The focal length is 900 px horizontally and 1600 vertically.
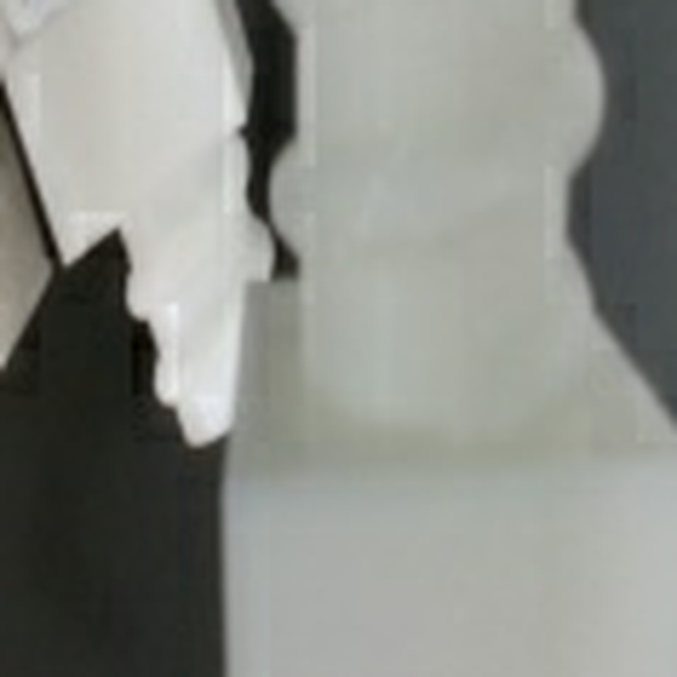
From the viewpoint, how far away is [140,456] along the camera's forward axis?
0.176m

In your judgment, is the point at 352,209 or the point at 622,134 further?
the point at 622,134

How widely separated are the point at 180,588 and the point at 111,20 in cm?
7.1

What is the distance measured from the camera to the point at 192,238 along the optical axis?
14.4cm

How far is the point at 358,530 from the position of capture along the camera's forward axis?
0.062 meters

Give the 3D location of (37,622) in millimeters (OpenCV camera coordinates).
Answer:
(-59, 32, 180)

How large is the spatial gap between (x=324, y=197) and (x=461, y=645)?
2.1 cm

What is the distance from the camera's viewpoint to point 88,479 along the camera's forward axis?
0.577ft

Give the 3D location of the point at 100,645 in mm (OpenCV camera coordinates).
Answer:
(-47, 34, 181)

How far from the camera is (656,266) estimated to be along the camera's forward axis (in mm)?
175

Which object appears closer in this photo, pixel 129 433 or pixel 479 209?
pixel 479 209

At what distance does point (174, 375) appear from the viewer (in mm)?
150

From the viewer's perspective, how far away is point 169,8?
5.24 inches

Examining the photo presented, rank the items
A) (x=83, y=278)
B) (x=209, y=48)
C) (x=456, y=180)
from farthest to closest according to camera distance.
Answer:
(x=83, y=278), (x=209, y=48), (x=456, y=180)

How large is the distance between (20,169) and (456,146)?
0.119 metres

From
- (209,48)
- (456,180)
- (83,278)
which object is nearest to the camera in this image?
(456,180)

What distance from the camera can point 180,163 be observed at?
0.448 feet

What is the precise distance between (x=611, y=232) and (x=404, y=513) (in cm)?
12.2

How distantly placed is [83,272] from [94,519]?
1.09 inches

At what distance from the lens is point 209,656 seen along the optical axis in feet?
0.600

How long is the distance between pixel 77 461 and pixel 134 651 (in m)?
0.025

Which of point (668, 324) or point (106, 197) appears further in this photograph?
point (668, 324)

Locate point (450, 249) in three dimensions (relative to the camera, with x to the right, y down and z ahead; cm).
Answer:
(0.8, -0.4, 6.6)
